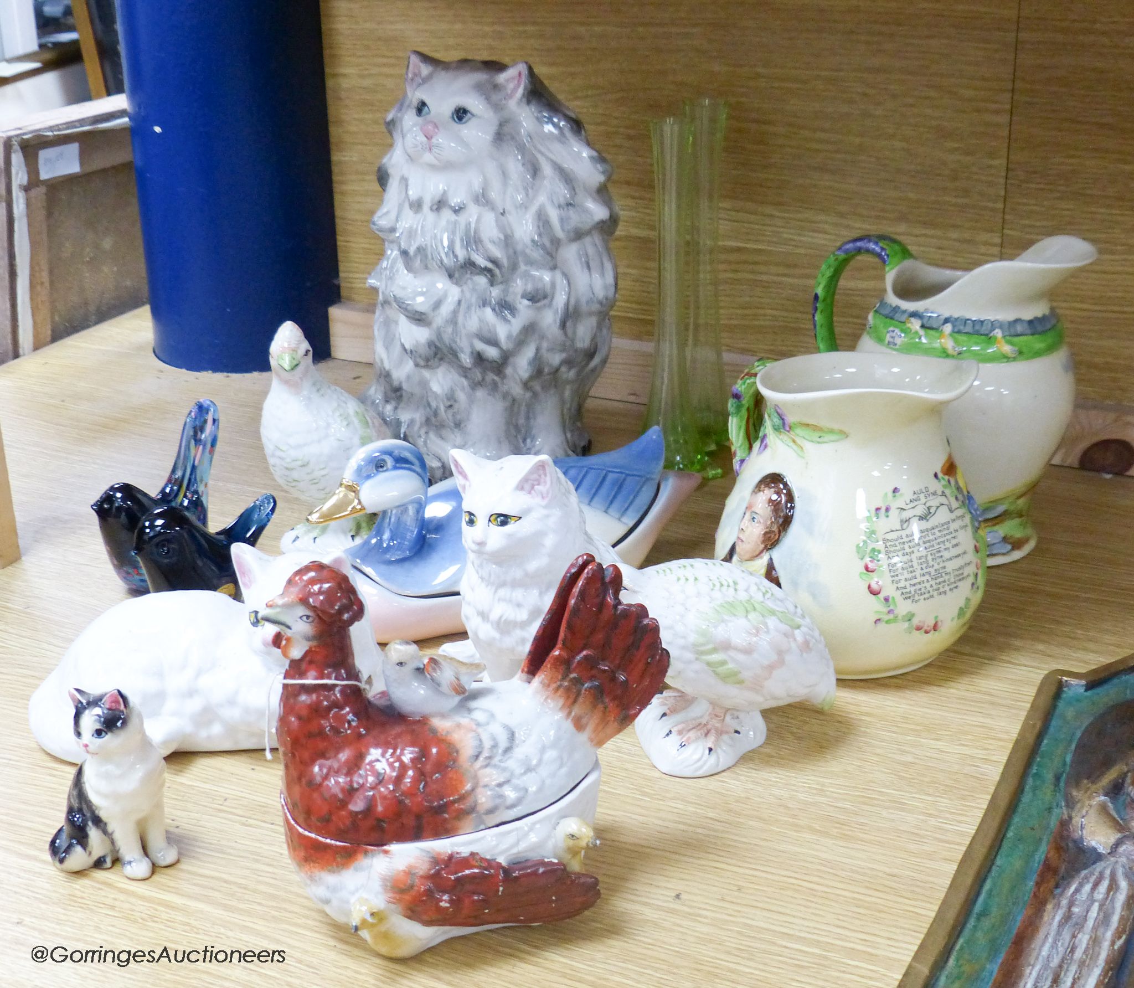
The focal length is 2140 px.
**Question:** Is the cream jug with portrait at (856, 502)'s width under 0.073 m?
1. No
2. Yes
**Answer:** 1

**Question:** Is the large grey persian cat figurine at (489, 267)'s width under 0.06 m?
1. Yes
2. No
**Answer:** 2

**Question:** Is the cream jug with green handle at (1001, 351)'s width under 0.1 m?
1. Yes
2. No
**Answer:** 2

